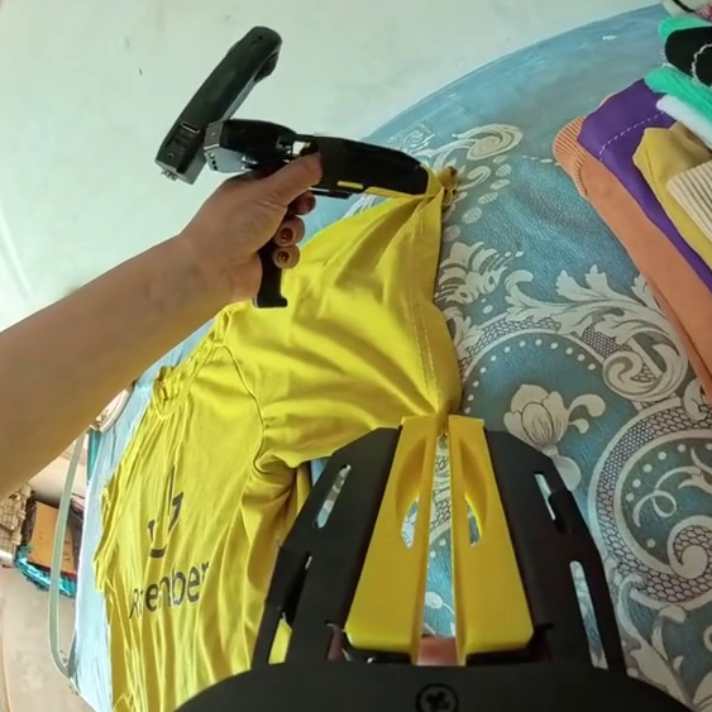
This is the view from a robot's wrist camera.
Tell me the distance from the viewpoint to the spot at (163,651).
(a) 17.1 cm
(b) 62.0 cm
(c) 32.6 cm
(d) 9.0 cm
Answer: (c)
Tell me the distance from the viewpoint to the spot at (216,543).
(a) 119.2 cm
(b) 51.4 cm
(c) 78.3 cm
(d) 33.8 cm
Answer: (d)
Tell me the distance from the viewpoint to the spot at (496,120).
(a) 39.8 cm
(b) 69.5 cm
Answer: (a)
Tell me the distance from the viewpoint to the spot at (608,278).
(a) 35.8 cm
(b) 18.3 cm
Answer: (b)
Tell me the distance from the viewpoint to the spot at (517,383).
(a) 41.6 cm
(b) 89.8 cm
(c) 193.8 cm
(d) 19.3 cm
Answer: (d)
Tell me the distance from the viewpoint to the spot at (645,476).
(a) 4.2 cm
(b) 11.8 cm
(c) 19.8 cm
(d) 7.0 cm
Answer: (b)
